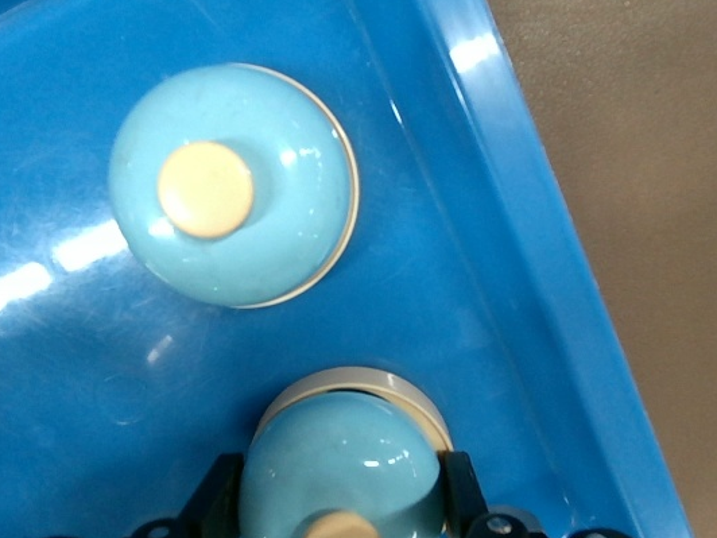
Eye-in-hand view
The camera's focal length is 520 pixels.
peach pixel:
not in the image
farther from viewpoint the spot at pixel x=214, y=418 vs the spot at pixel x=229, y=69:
the spot at pixel x=214, y=418
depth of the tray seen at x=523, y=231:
0.123 m
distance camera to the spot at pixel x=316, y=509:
0.124 m
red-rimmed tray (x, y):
red-rimmed tray not found
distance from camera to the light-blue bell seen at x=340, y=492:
0.124 m
